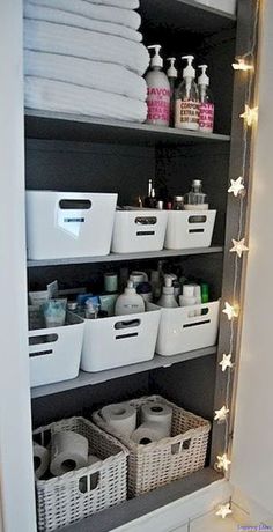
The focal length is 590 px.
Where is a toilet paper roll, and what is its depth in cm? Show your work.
Location: (67, 452)
Edge pixels: (56, 475), (78, 434)
Size in pixels = √((78 − 56)² + (475 − 434)²) = 47 px
Real size ≈ 13.6 cm
Distance = focal length × real size ÷ size in pixels = 590 × 13.6 ÷ 47 = 170.7 cm
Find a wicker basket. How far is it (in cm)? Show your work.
Location: (164, 450)
Edge pixels: (128, 470), (209, 423)
Size in pixels = √((209 − 128)² + (470 − 423)²) = 94 px
Real size ≈ 28.6 cm
Distance = focal length × real size ÷ size in pixels = 590 × 28.6 ÷ 94 = 179.5 cm
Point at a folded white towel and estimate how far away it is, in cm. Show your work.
Location: (85, 44)
Edge pixels: (24, 31), (148, 59)
Size in pixels = √((148 − 24)² + (59 − 31)²) = 127 px
Real size ≈ 30.4 cm
Distance = focal length × real size ÷ size in pixels = 590 × 30.4 ÷ 127 = 141.2 cm
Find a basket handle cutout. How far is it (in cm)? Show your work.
Location: (75, 205)
Edge pixels: (59, 205), (90, 205)
Size in pixels = 90 − 59 = 31 px
Real size ≈ 7.8 cm
Distance = focal length × real size ÷ size in pixels = 590 × 7.8 ÷ 31 = 148.5 cm
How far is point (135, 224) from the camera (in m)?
1.61
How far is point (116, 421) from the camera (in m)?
1.87
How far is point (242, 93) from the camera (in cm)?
166.8
